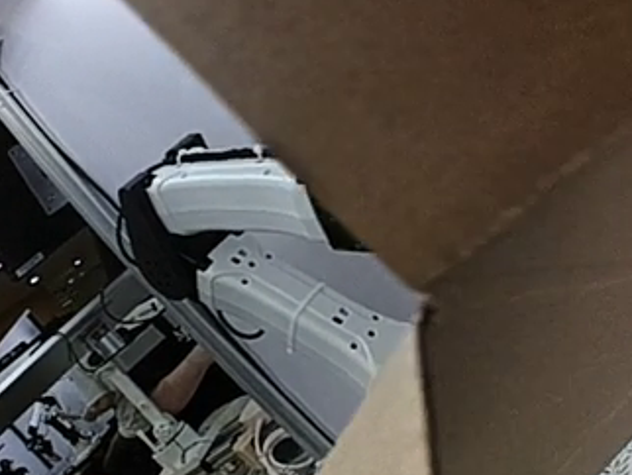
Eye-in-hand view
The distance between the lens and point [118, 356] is 0.97 m.
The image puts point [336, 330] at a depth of 0.55 m.
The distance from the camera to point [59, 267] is 0.97 m.
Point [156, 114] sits 0.75 m from the camera.
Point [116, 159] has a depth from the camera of 0.79 m.
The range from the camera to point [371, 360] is 0.53 m.
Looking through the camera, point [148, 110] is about 0.75 m away.
